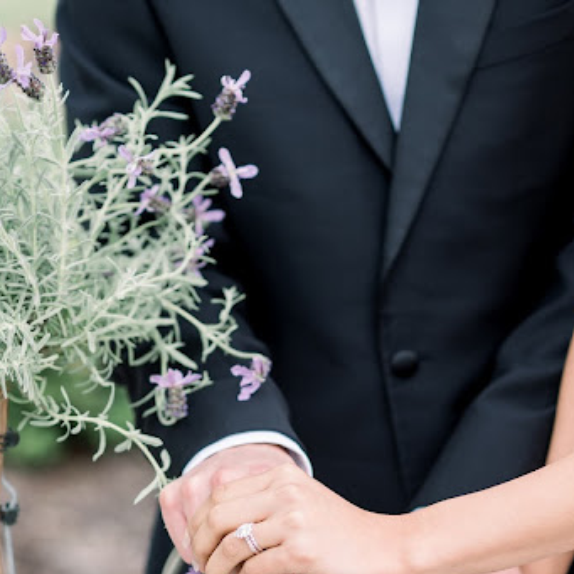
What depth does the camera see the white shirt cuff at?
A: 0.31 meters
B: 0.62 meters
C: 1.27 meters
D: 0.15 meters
C

